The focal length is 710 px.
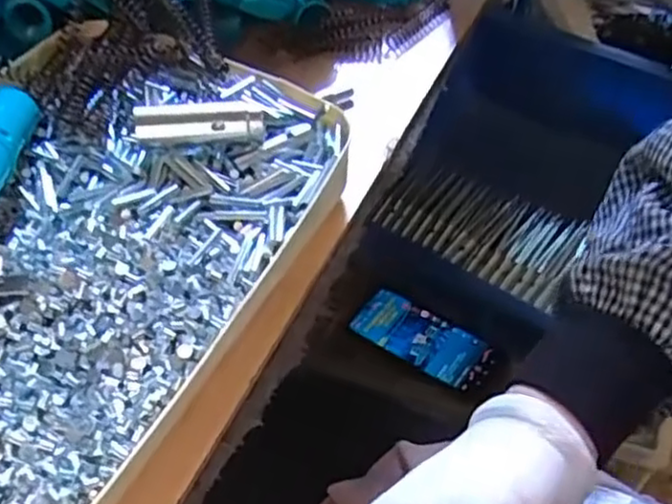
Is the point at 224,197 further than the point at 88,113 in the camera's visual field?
No

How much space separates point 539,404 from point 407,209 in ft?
1.491

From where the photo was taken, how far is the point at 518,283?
693 millimetres

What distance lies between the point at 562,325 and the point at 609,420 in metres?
0.051

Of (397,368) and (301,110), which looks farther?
(397,368)

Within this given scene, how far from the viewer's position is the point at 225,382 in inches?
14.26

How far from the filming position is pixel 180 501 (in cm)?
32.5

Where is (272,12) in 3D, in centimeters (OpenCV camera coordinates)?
(-4.6, -17.2, 53.3)

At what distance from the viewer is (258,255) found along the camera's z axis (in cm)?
36.4

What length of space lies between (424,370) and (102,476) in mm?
474

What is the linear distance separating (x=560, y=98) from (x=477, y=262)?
247 millimetres

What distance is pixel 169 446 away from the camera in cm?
34.0

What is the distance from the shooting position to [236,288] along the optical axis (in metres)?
0.350

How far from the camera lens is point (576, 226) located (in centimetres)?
72.1

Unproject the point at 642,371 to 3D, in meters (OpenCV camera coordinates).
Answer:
(0.139, 0.055, 0.313)

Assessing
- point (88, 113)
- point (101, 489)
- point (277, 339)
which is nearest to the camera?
point (101, 489)

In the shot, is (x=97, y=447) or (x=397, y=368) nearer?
(x=97, y=447)

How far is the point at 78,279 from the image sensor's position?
1.144 ft

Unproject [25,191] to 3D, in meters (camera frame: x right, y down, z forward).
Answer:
(-0.177, -0.033, 0.410)

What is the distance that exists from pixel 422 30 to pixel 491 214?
0.243 m

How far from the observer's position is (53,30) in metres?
0.485

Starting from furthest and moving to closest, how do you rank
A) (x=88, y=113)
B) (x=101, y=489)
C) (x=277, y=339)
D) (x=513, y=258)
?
(x=513, y=258)
(x=88, y=113)
(x=277, y=339)
(x=101, y=489)

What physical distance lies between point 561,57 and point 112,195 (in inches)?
21.79
